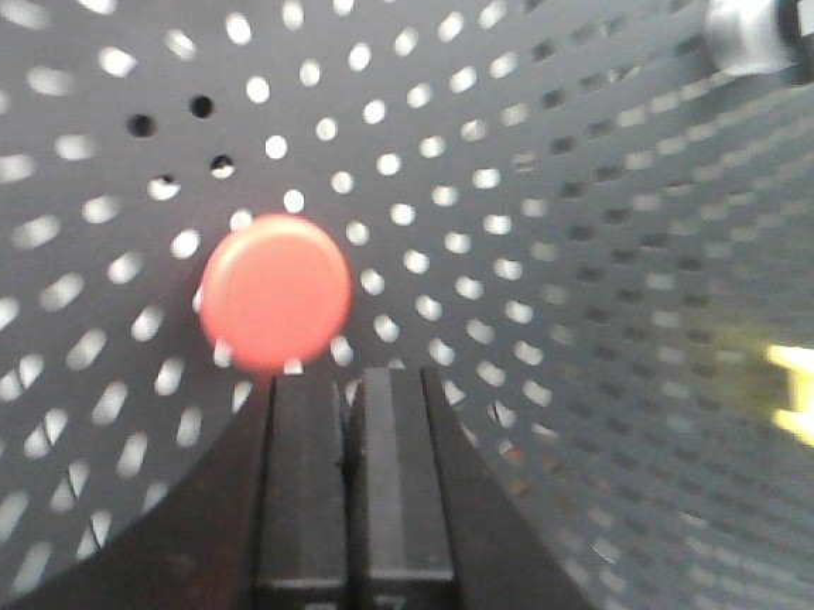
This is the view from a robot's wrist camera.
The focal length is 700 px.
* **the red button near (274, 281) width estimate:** 3.9 cm.
